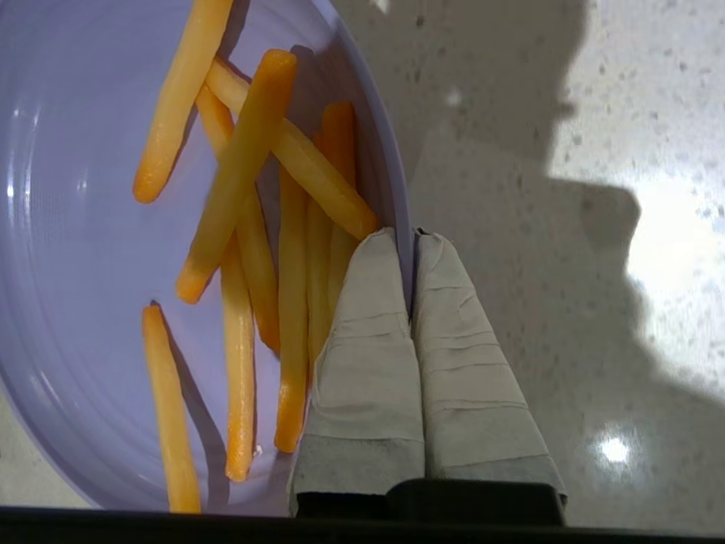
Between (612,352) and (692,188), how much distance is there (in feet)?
0.203

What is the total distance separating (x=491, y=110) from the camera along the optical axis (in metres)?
0.177

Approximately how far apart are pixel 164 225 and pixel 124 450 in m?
0.096

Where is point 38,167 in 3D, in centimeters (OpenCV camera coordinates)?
(-14.0, -4.5, 20.7)

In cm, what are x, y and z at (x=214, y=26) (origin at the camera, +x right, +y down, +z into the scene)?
(-4.8, -8.0, 15.7)

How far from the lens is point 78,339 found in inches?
8.31

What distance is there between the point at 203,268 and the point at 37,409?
104 millimetres

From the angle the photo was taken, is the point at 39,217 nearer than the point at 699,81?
No

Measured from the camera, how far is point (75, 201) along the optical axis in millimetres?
212

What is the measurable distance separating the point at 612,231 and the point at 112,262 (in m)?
0.202

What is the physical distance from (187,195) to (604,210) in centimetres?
15.8

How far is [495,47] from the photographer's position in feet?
0.564

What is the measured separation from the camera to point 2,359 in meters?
0.203

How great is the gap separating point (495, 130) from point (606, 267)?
0.207 feet

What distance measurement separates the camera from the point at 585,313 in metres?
0.179

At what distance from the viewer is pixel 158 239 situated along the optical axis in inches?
8.10

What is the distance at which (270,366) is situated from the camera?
17.5cm

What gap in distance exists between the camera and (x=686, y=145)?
0.158m

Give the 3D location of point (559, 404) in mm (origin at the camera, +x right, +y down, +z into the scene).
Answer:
(76, 51, 188)
